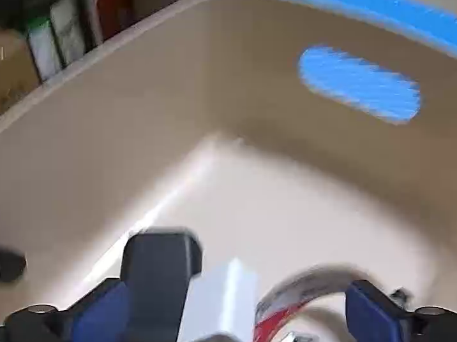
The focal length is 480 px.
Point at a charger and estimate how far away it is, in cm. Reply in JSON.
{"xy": [216, 327], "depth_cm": 21.3}
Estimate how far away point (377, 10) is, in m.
0.496
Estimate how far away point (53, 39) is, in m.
1.039
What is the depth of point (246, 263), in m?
0.287
